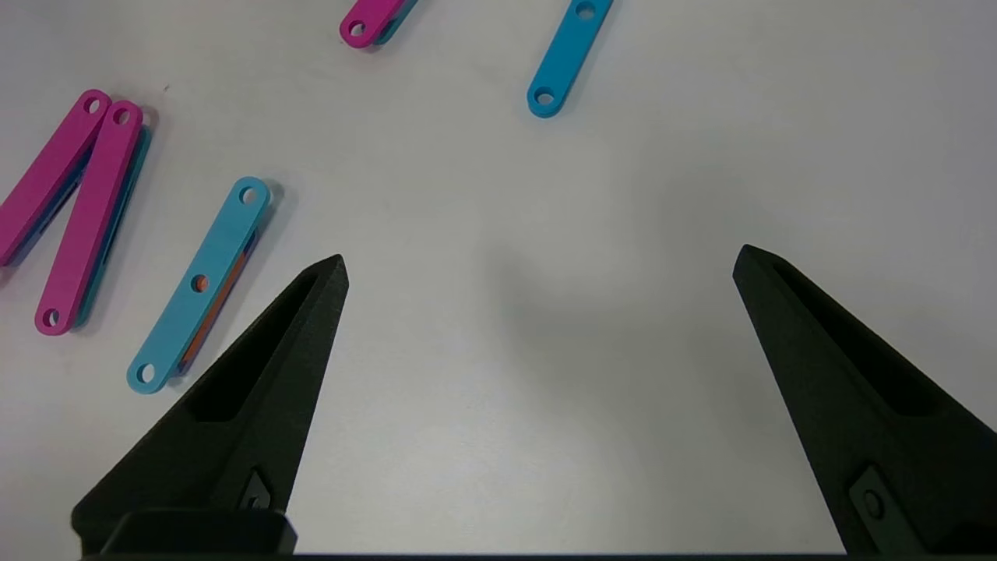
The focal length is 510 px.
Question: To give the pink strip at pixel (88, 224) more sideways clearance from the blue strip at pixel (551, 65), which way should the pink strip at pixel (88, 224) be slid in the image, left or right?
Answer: left

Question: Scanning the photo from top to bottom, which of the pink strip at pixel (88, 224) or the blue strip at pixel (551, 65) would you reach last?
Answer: the pink strip

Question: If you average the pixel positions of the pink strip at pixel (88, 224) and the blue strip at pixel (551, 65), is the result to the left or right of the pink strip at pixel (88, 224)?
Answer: right

